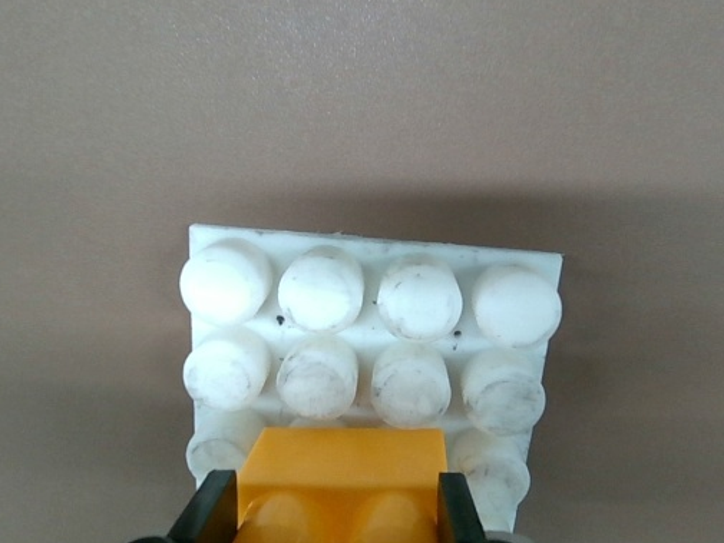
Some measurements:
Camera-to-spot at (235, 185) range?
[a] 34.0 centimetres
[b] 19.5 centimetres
b

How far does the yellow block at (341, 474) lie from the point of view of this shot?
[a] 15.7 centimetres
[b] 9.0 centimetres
a

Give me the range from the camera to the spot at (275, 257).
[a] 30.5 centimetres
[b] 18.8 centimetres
b

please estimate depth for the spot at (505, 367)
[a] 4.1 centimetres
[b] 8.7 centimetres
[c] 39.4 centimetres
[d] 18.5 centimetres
d

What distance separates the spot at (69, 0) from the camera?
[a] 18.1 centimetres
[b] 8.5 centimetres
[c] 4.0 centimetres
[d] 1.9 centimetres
a

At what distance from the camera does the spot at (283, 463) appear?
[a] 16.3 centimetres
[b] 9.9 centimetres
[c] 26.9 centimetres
a

